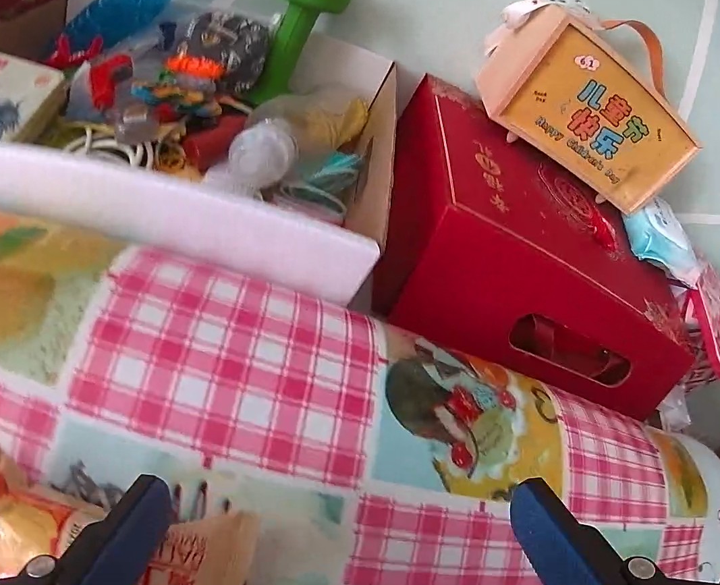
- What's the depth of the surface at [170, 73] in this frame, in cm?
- It's 30.9 cm away.
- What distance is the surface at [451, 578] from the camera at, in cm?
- That's 15.0 cm.
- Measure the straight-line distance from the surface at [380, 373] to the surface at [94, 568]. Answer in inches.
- Around 5.8 in.
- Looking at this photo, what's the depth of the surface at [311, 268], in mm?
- 206 mm or so.
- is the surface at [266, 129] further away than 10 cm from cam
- Yes.
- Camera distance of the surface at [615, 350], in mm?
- The surface at [615, 350] sits about 316 mm away.
